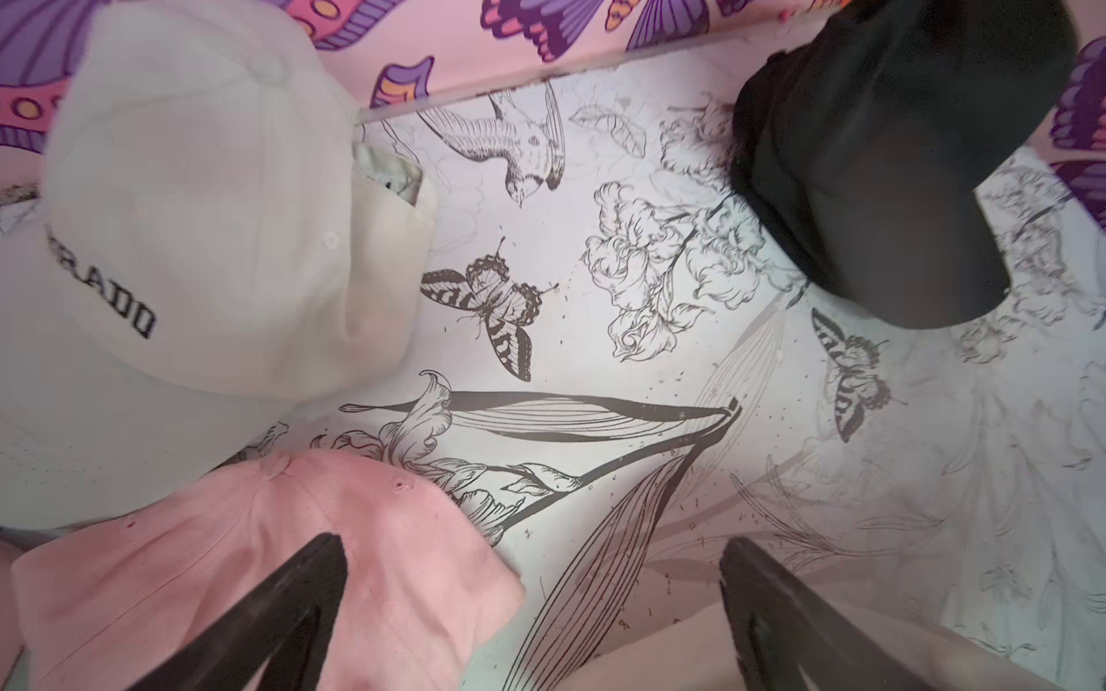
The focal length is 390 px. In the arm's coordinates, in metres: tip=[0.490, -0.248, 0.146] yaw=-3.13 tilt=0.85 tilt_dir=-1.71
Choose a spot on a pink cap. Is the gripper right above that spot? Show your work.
Pink cap: at (121, 591)
Spot straight below the gripper: (495, 523)
Error right in the picture ~ -0.154 m
Error up in the picture ~ -0.021 m
Picture right, in the arm's axes = (cos(yaw), sin(yaw)) = (cos(-3.13), sin(-3.13)) = (-1.000, -0.012)
Picture up, in the arm's axes = (-sin(yaw), cos(yaw)) = (0.012, -1.000)
Move = error right * picture right + error up * picture up = -0.154 * (-1.000, -0.012) + (-0.021) * (0.012, -1.000) = (0.154, 0.023) m
Target = tip + move = (0.490, -0.248) + (0.154, 0.023) = (0.644, -0.225) m
Length of the move = sqrt(0.154**2 + 0.023**2) = 0.156 m
Lined up (within 0.02 m)? 0.156 >= 0.02, so no
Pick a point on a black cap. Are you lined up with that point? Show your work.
Black cap: at (877, 121)
Spot straight below the gripper: (495, 523)
Error right in the picture ~ 0.210 m
Error up in the picture ~ 0.206 m
Picture right, in the arm's axes = (cos(yaw), sin(yaw)) = (cos(-3.13), sin(-3.13)) = (-1.000, -0.012)
Picture up, in the arm's axes = (-sin(yaw), cos(yaw)) = (0.012, -1.000)
Move = error right * picture right + error up * picture up = 0.210 * (-1.000, -0.012) + 0.206 * (0.012, -1.000) = (-0.208, -0.209) m
Target = tip + move = (0.490, -0.248) + (-0.208, -0.209) = (0.282, -0.457) m
Length of the move = sqrt((-0.208)**2 + (-0.209)**2) = 0.295 m
Lined up (within 0.02 m)? 0.295 >= 0.02, so no
